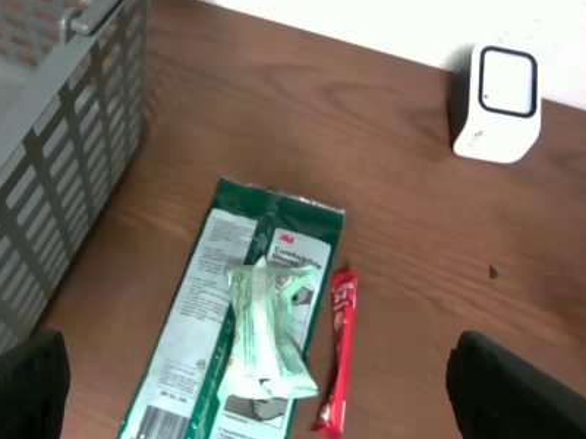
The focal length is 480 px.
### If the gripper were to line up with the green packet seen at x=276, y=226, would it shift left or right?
Right.

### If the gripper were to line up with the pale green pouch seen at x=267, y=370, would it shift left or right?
Right.

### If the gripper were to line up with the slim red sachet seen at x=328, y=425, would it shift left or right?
Right.

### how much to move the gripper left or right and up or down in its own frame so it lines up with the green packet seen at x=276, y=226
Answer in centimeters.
The in-plane displacement from the gripper axis to the green packet seen at x=276, y=226 amounts to 2 centimeters to the right and 18 centimeters down.

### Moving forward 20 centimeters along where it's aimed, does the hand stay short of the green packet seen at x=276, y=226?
Yes.

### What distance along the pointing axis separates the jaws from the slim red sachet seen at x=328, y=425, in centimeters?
20 centimeters.

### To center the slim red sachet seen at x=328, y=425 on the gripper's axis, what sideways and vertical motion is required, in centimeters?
Go 6 centimeters to the right and 28 centimeters down.

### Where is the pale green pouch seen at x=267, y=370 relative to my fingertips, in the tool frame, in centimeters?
Right: 1 centimeter; down: 23 centimeters; forward: 21 centimeters.

